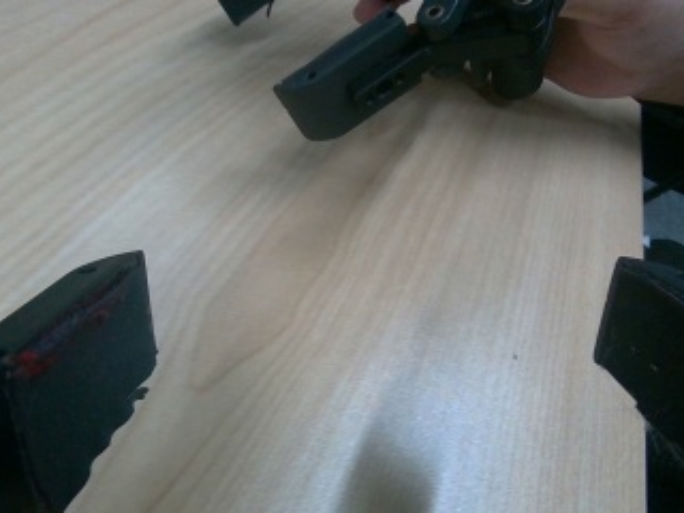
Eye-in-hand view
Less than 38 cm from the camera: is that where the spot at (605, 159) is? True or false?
true
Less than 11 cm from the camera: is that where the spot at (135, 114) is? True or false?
false
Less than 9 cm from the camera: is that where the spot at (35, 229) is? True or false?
false
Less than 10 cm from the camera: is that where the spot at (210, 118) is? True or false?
false
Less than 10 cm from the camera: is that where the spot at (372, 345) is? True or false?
false
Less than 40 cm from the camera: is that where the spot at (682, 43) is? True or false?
true
